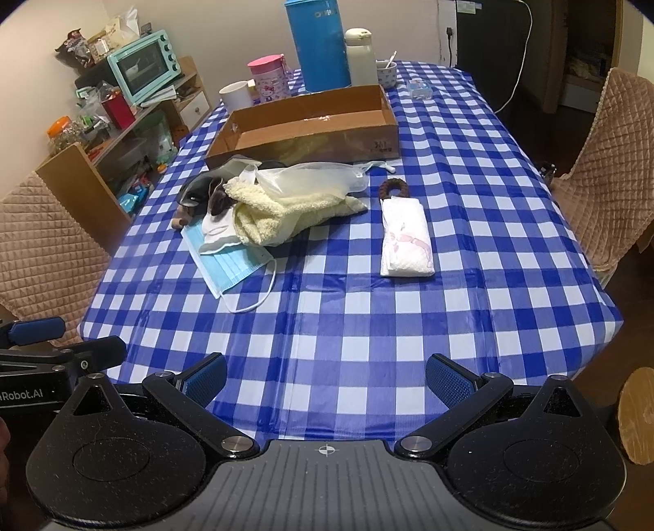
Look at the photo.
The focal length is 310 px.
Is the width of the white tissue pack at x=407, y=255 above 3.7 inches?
no
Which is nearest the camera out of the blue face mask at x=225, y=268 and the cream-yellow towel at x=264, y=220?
the cream-yellow towel
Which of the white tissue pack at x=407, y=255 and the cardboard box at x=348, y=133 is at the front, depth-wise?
the white tissue pack
